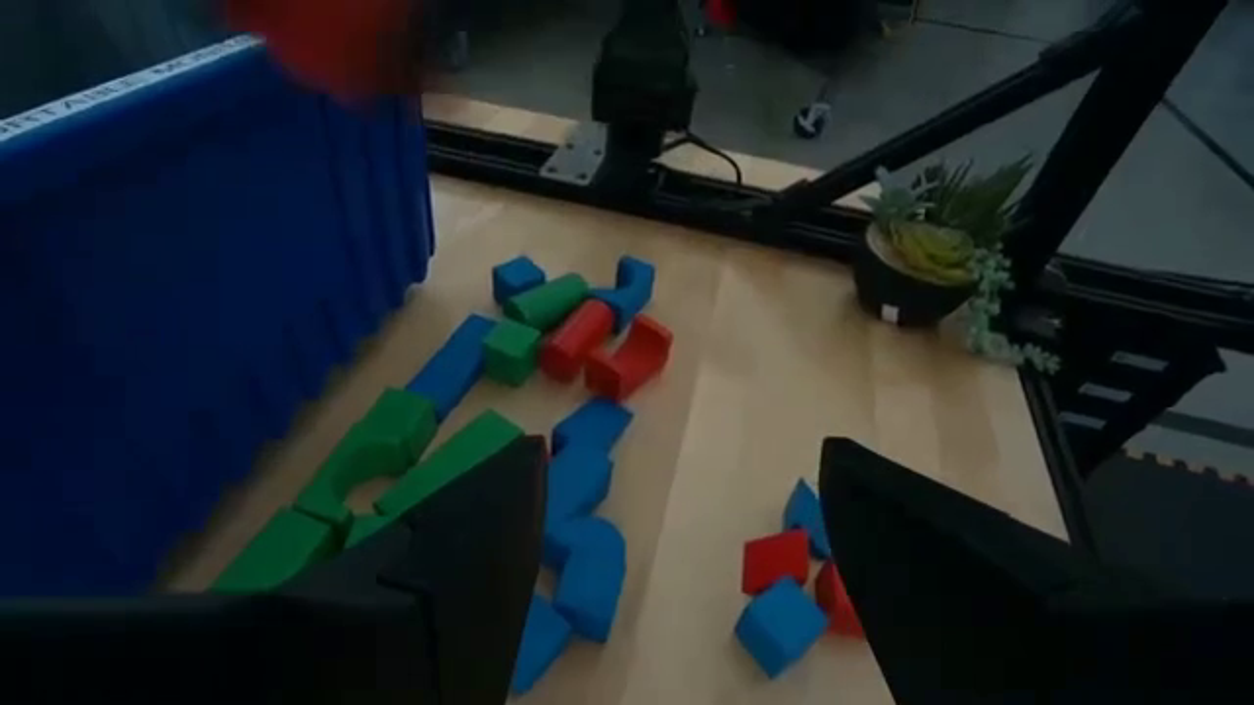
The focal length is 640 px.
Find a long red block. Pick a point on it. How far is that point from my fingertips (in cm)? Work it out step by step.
Where the fingertips would meet: at (690, 469), depth ≈ 11.0 cm
Long red block: at (580, 333), depth ≈ 44.0 cm
Forward = object depth − fingertip depth = 44.0 − 11.0 = 33.0 cm
Right of the fingertips ≈ -4.5 cm
Down from the fingertips ≈ -3.6 cm
Total distance = √(forward² + right² + down²) = √(33.0² + (-4.5)² + (-3.6)²) = 33.5 cm
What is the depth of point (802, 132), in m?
2.654
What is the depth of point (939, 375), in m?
0.494
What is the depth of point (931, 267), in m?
0.483
